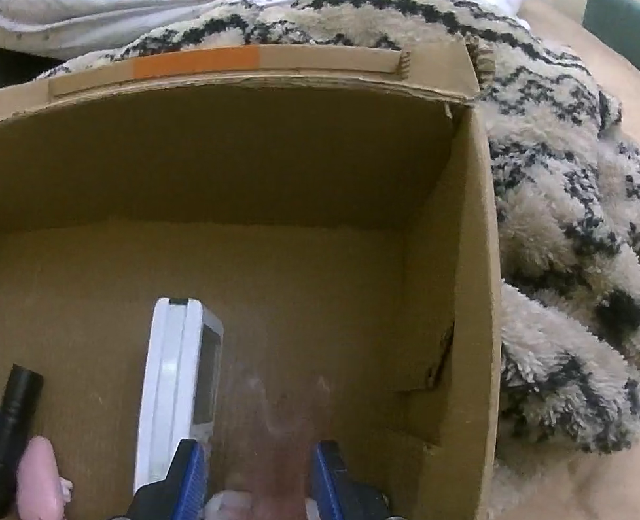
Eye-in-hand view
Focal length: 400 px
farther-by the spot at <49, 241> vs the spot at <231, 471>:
46 mm
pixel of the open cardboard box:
<199, 159>
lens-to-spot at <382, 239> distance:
204 mm
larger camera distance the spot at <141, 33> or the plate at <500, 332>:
No plate in view
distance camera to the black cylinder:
149 mm
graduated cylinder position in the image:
Graduated cylinder not found
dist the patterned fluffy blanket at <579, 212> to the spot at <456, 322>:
126 mm
